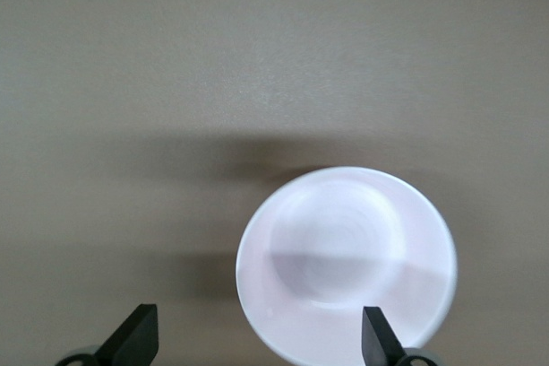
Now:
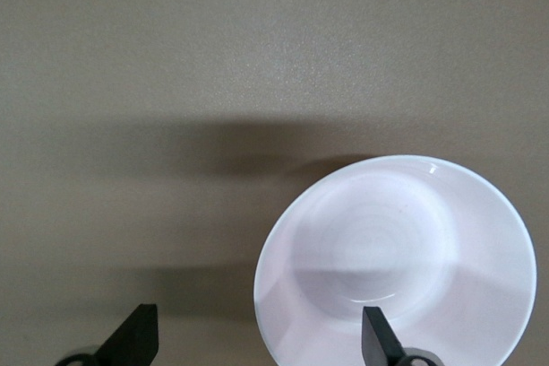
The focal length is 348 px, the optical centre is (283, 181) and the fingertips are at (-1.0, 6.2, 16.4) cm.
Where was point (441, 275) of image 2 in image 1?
[390, 266]
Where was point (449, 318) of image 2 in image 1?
[395, 298]
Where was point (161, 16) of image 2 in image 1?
[174, 52]
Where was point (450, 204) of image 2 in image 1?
[399, 209]
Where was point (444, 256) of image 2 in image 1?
[393, 251]
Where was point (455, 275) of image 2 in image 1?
[400, 266]
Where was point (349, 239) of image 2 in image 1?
[318, 234]
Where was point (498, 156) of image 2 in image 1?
[438, 171]
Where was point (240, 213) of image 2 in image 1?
[229, 210]
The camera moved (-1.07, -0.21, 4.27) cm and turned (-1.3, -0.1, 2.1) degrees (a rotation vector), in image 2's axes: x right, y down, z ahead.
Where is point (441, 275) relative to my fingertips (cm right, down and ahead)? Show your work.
Same point in image 1: (390, 266)
Lens distortion: small
Corrected for the turn = (390, 266) rotated by (1.3, 0.1, -2.1) degrees = (393, 254)
Shift in x = 393 − 441 = -48 px
Pixels from centre = 393 − 283 = 110 px
Depth = (focal length × move right − pixels from centre × move ahead) ÷ shift = (348 × (-1.07) − 110 × 4.27) ÷ (-48) = (-372.36 − 469.7) ÷ (-48) = -842.06 ÷ (-48) = 17.5 cm
Right of the camera ≈ 8.1 cm
Down from the camera ≈ 4.8 cm
From the fingertips = (right, down, depth) − fingertips = (8.1, 4.8, 17.5) − (-1.0, 6.2, 16.4) = (9.1, -1.4, 1.1) cm
Between the fingers? no
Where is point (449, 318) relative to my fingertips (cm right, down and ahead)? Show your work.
Same point in image 1: (395, 298)
Lens distortion: small
Corrected for the turn = (395, 298) rotated by (1.3, 0.1, -2.1) degrees = (399, 285)
Shift in x = 399 − 449 = -50 px
Pixels from centre = 399 − 283 = 116 px
Depth = (focal length × move right − pixels from centre × move ahead) ÷ shift = (348 × (-1.07) − 116 × 4.27) ÷ (-50) = (-372.36 − 495.32) ÷ (-50) = -867.68 ÷ (-50) = 17.4 cm
Right of the camera = (x − centre x) × depth ÷ focal length = (449 − 283) × 17.4 ÷ 348 = 8.3 cm
Down from the camera = (y − centre y) × depth ÷ focal length = (318 − 181) × 17.4 ÷ 348 = 6.8 cm
From the fingertips = (right, down, depth) − fingertips = (8.3, 6.8, 17.4) − (-1.0, 6.2, 16.4) = (9.3, 0.6, 1.0) cm
Between the fingers? no
